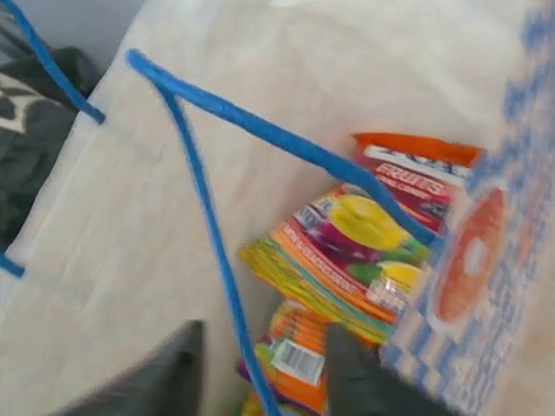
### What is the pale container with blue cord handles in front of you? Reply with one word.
Bag

### Straight-line distance, the bag at (291, 39) to the surface at (44, 218) in mm? Reply in plain English.
Taking depth into account, the bag at (291, 39) and the surface at (44, 218) are 168 mm apart.

### The bag at (291, 39) is how far from the camera in mm? Reply in plain English.
From the lens, the bag at (291, 39) is about 313 mm away.

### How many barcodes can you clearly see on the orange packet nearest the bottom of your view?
Just one

### What is the depth value of the snacks at (347, 252) in mm? Reply in plain English.
The snacks at (347, 252) have a depth from the camera of 313 mm.

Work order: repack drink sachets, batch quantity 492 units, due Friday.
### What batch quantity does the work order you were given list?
The work order lists a batch quantity of 492 units.

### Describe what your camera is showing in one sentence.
Colourful packets with fruit pictures lie inside a pale bag with blue cord handles, with the blurry dark tips of a gripper at the bottom.

